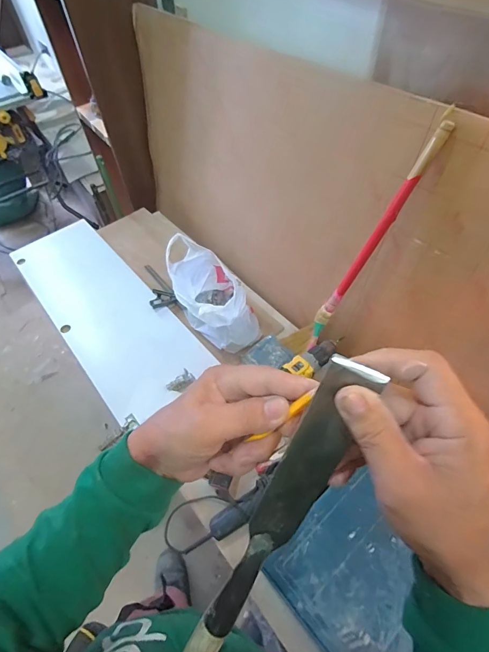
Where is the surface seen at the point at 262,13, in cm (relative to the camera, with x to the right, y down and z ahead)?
(4.5, -79.9, 92.4)

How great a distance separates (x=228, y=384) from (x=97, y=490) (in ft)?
0.474

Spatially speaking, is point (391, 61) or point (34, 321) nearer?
point (391, 61)

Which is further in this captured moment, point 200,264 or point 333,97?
point 200,264

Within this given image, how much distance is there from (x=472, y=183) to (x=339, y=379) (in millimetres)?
622

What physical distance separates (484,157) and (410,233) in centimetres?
19.7

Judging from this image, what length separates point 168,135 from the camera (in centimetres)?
153.6

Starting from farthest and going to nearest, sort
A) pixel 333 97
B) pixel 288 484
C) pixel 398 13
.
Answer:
pixel 333 97 → pixel 398 13 → pixel 288 484

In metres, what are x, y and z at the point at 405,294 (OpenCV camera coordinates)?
(0.389, -0.075, 0.879)

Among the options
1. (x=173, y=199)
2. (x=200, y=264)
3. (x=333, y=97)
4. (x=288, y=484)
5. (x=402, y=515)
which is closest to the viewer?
(x=402, y=515)

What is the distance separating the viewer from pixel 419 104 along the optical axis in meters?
0.668

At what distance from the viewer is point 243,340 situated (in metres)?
1.141

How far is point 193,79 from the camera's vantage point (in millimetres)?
1236

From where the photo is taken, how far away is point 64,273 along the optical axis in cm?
156.7

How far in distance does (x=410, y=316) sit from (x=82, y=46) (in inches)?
57.98

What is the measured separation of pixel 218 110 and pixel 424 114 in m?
0.758

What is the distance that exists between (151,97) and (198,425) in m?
1.642

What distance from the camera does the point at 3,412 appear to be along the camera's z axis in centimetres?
178.1

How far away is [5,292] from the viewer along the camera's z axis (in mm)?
2268

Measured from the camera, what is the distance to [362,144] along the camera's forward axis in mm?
789

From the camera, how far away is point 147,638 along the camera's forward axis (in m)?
0.340

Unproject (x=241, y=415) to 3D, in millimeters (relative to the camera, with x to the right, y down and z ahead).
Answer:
(-3, 67, 267)
